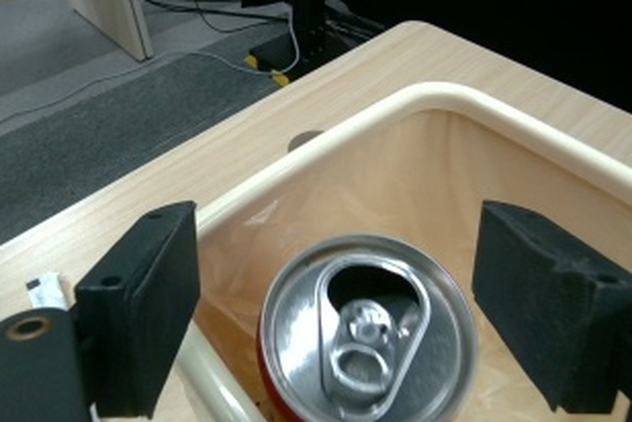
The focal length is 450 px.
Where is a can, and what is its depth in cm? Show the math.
Location: (367, 345)
Edges: (258, 339), (475, 339)
Size in pixels = 475 − 258 = 217 px
Physical size ≈ 5.2 cm
Distance from the camera = focal length × physical size / size in pixels = 450 × 5.2 / 217 = 10.8 cm
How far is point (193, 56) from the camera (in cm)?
162.0
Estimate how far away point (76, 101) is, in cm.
144.7
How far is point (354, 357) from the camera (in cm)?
10.8
